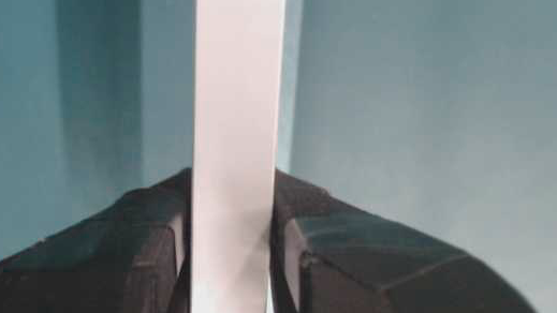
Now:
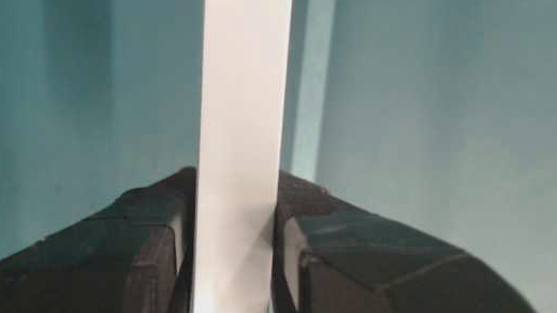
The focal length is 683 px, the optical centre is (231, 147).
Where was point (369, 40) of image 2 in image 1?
[350, 3]
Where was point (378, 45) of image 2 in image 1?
[361, 10]
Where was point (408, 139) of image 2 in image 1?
[401, 124]
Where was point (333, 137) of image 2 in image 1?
[310, 124]
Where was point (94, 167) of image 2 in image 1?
[23, 169]
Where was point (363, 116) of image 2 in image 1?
[345, 97]
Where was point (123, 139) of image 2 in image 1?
[57, 134]
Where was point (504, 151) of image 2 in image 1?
[517, 134]
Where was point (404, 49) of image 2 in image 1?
[392, 14]
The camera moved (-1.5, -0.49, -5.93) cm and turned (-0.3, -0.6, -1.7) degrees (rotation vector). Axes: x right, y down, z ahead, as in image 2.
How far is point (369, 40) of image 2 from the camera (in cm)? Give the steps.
In image 1: (350, 3)
Lens distortion: small
With the camera's turn undone = (350, 3) rotated by (0.3, 0.6, 1.7) degrees = (362, 3)
Disparity in y = 3 - 40 = -37 px
Pixels from centre = 3 - 147 = -144 px
Depth = (focal length * move down - pixels from centre * move ahead) / disparity = (683 * (-0.49) - (-144) * (-5.93)) / (-37) = (-334.67 - 853.92) / (-37) = -1188.59 / (-37) = 32.1 cm
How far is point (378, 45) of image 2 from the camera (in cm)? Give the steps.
In image 1: (361, 10)
Lens distortion: small
With the camera's turn undone = (361, 10) rotated by (0.3, 0.6, 1.7) degrees = (373, 10)
Disparity in y = 10 - 45 = -35 px
Pixels from centre = 10 - 147 = -137 px
Depth = (focal length * move down - pixels from centre * move ahead) / disparity = (683 * (-0.49) - (-137) * (-5.93)) / (-35) = (-334.67 - 812.41) / (-35) = -1147.08 / (-35) = 32.8 cm
